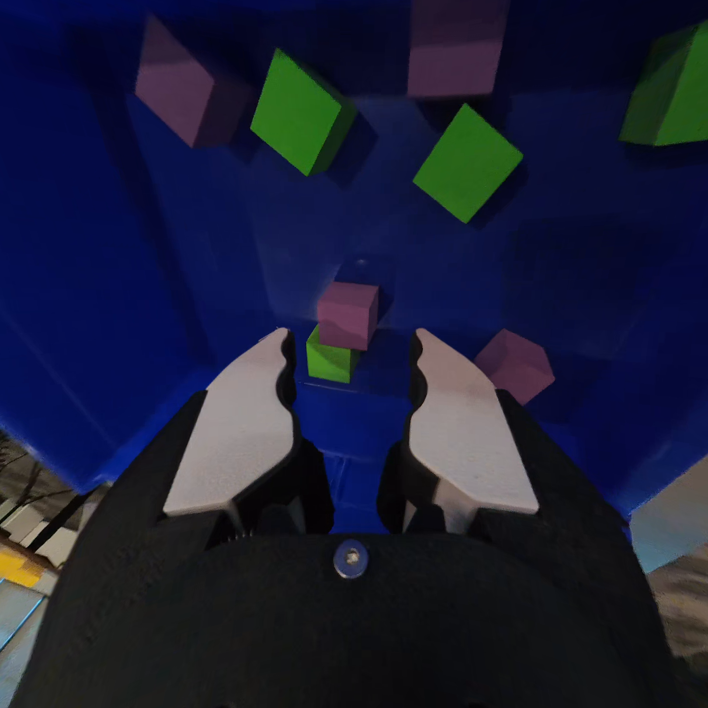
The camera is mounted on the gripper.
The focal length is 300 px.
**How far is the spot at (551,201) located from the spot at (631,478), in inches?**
~5.0 in

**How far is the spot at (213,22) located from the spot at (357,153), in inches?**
~2.7 in

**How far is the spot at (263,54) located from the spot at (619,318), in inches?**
~7.4 in

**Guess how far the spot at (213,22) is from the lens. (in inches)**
~4.3 in

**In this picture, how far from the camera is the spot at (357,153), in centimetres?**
~12.4 cm

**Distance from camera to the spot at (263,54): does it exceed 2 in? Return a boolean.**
true

